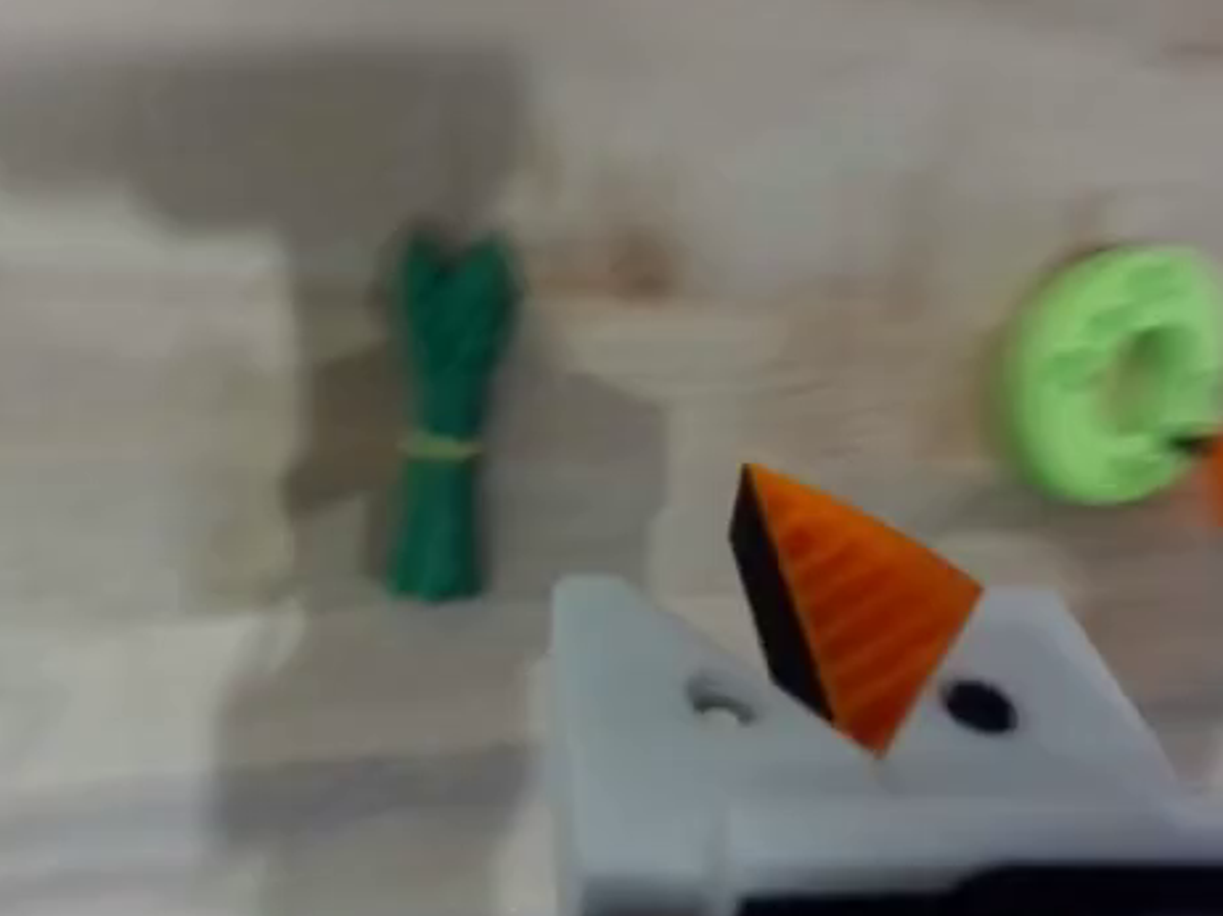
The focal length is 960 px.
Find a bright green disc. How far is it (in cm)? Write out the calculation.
Pixel: (1121, 374)
Edges: (1123, 250), (1123, 501)
Apparent span = 501 - 250 = 251 px
True span ≈ 8.9 cm
Depth = focal length · true span / apparent span = 960 · 8.9 / 251 = 34.0 cm
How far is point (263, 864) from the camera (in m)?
0.290
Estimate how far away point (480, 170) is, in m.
0.262
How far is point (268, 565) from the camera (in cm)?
27.1
